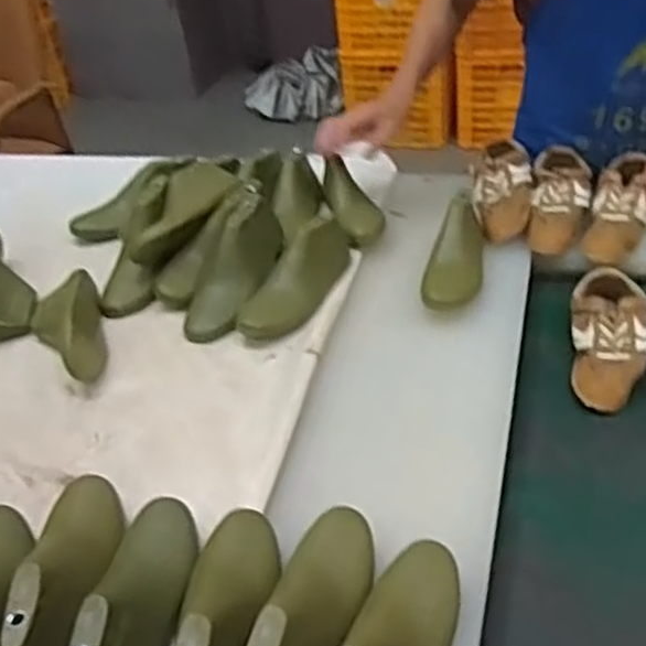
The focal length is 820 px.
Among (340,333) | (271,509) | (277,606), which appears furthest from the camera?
(340,333)

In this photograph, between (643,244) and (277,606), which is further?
(643,244)

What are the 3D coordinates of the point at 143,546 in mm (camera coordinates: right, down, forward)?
(-161, 203, 740)

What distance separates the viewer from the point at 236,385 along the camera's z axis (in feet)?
3.25

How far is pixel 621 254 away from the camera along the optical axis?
3.624 feet

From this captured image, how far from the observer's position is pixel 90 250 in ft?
4.35

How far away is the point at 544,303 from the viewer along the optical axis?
3.738ft

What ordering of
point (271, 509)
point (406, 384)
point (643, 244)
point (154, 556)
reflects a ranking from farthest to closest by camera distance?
point (643, 244) → point (406, 384) → point (271, 509) → point (154, 556)

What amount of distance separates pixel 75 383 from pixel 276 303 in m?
0.27

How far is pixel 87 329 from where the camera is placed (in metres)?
1.04

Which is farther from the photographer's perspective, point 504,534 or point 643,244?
point 643,244

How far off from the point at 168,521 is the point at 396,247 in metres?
0.56

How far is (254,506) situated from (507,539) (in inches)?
10.17

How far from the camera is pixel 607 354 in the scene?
962 millimetres

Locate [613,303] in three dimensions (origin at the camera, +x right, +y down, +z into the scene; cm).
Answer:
(36.6, -2.3, 100.4)

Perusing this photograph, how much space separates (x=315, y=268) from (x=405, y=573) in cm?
52.3

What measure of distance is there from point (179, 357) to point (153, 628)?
0.44 metres

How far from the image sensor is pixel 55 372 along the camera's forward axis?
1042mm

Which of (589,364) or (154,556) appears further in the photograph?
(589,364)

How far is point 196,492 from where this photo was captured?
85.5cm

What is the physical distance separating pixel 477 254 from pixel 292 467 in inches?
17.49

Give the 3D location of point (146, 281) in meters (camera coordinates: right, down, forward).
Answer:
(-0.240, -0.054, 1.147)

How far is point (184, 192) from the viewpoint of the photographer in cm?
121.2
